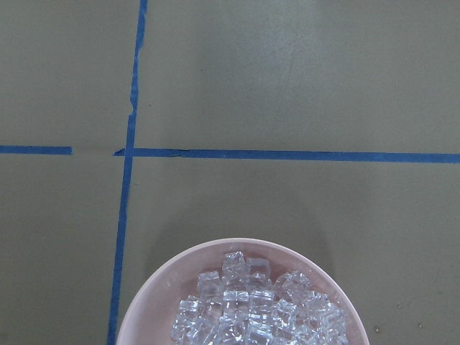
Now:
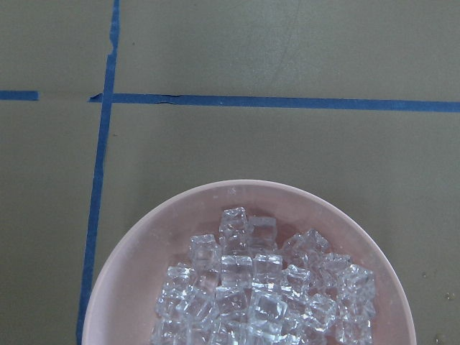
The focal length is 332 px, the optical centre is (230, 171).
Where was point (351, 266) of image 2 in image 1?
[328, 304]
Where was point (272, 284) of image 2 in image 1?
[265, 316]
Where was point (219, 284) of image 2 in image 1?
[222, 314]
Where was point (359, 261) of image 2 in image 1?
[334, 300]
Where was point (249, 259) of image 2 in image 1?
[247, 294]
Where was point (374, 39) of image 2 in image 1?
[356, 98]
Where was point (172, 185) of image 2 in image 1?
[184, 227]
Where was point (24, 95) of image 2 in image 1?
[60, 149]
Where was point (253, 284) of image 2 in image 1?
[249, 316]
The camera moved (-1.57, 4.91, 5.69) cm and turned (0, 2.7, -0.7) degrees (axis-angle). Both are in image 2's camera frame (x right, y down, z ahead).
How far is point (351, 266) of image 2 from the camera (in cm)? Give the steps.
Same point in image 1: (328, 304)
Lens distortion: small
Corrected for the turn = (328, 304) rotated by (0, -2.7, 0.7) degrees = (310, 303)
Disparity in x = 310 − 351 = -41 px
Pixels from centre = 310 − 230 = 80 px
Depth = (focal length × move right − pixels from centre × move ahead) / disparity = (332 × (-1.57) − 80 × 5.69) / (-41) = (-521.24 − 455.2) / (-41) = -976.44 / (-41) = 23.8 cm
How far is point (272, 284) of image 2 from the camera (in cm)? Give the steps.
Same point in image 1: (265, 316)
Lens distortion: small
Corrected for the turn = (265, 316) rotated by (0, -2.7, 0.7) degrees = (247, 316)
Disparity in y = 316 − 284 = 32 px
Pixels from centre = 316 − 171 = 145 px
Depth = (focal length × move down − pixels from centre × move ahead) / disparity = (332 × 4.91 − 145 × 5.69) / 32 = (1630.12 − 825.05) / 32 = 805.07 / 32 = 25.2 cm
